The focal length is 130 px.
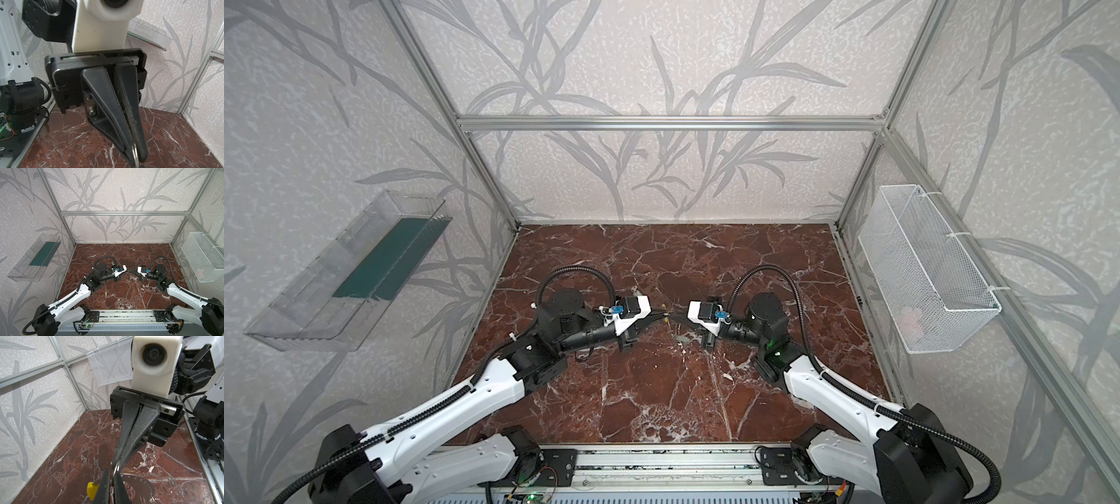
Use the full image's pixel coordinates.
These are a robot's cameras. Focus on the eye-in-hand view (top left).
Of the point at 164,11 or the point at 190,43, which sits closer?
the point at 164,11

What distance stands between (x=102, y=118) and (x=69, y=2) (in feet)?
0.51

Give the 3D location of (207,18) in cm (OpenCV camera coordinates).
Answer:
(50.0, -31.8, 62.8)

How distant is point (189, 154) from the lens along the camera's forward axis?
1.551 ft

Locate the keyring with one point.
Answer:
(135, 156)

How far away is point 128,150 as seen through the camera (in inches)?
3.59

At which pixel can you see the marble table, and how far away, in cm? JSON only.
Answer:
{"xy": [76, 161], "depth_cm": 37.9}

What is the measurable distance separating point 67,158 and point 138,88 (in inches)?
12.93

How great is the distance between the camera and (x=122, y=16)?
9.5 centimetres

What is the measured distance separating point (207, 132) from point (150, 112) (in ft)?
1.05

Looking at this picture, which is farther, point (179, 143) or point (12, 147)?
point (179, 143)

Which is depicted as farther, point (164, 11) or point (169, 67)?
point (169, 67)

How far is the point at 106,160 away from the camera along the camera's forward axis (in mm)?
394

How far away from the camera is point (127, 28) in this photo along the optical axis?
0.440 ft

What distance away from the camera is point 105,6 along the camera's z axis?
0.09 m

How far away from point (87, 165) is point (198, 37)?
766mm

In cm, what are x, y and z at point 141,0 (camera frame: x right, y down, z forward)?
(2.1, -5.2, 9.0)

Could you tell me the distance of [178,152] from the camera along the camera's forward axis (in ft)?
1.54

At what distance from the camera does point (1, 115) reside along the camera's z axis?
47.3 centimetres
